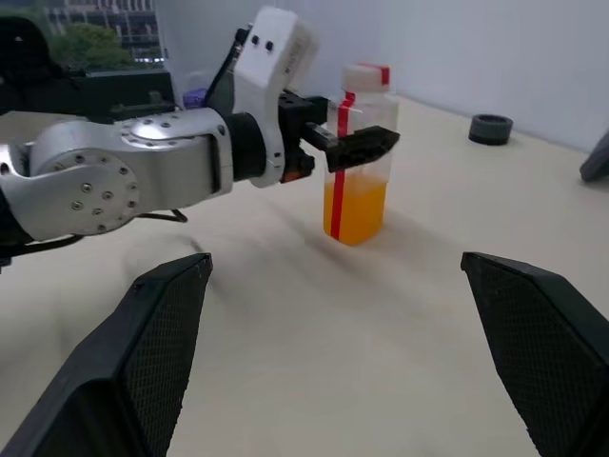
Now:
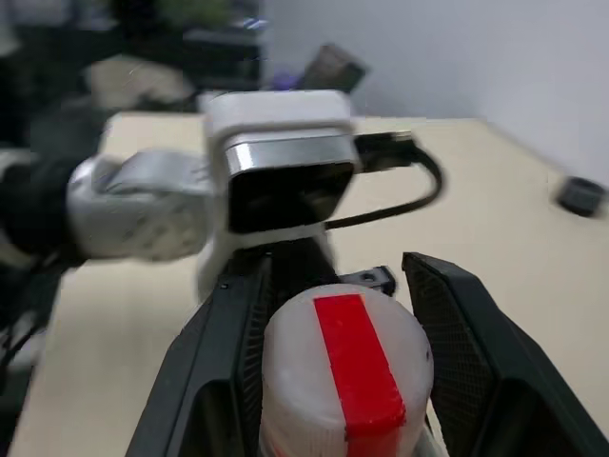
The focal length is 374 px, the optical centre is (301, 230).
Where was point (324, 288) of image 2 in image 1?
moved
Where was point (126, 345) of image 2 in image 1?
hidden
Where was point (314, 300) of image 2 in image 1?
moved
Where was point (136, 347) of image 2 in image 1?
hidden
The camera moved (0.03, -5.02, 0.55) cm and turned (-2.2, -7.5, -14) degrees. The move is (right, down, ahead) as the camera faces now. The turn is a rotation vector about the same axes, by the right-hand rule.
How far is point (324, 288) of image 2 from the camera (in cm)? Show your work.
Same point in image 1: it moved, so can't triangulate
Depth by eye ≈ 9.1 cm
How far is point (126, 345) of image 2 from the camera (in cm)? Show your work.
Same point in image 1: hidden, so can't triangulate
Depth by eye ≈ 27.8 cm
